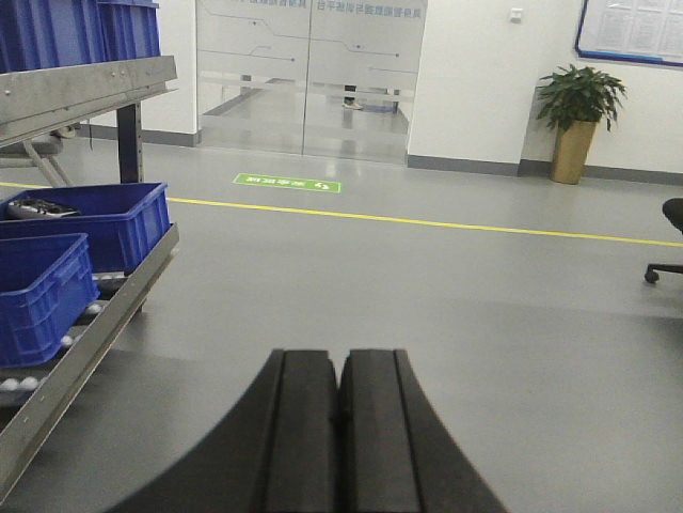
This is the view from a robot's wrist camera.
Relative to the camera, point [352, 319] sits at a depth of 79.8 inches.
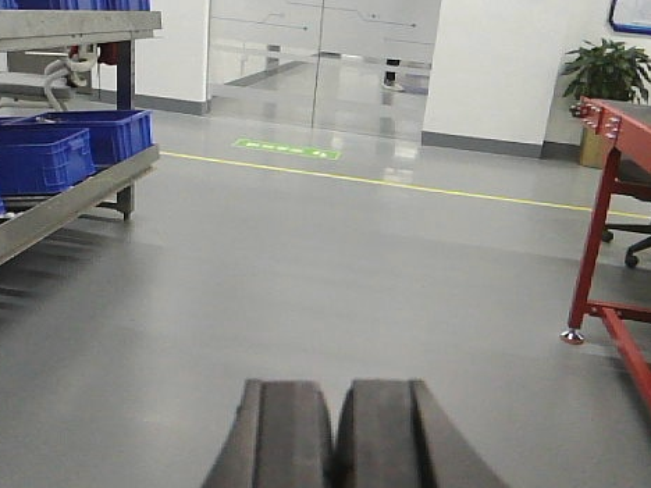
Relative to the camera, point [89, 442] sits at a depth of 63.5 inches.
